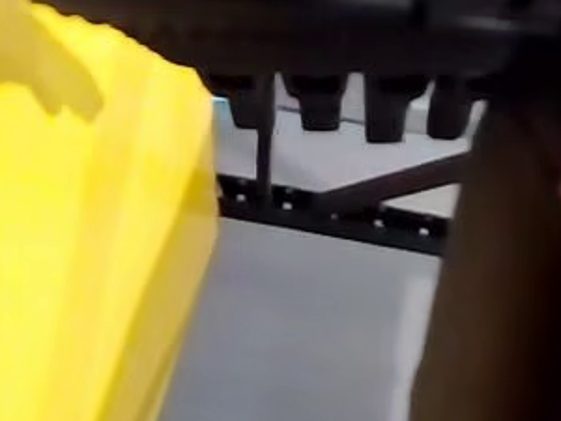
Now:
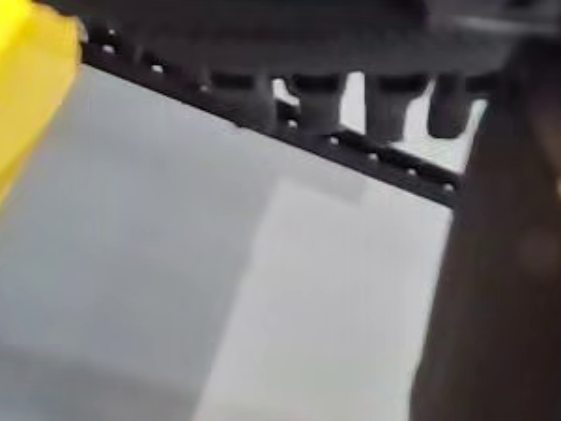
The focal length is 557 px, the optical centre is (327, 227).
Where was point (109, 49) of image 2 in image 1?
[242, 198]
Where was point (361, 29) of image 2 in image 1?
on the gripper
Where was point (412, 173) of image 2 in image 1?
hidden
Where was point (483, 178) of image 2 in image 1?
on the gripper
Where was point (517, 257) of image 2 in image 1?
on the gripper
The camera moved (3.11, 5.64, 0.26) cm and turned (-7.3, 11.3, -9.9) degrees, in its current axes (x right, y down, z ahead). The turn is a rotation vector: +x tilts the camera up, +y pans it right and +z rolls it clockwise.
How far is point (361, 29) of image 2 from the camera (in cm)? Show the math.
In image 1: it moves with the camera, so can't triangulate
Depth by eye ≈ 5.5 cm
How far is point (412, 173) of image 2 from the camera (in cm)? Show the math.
In image 1: hidden, so can't triangulate
Depth by eye ≈ 69.0 cm
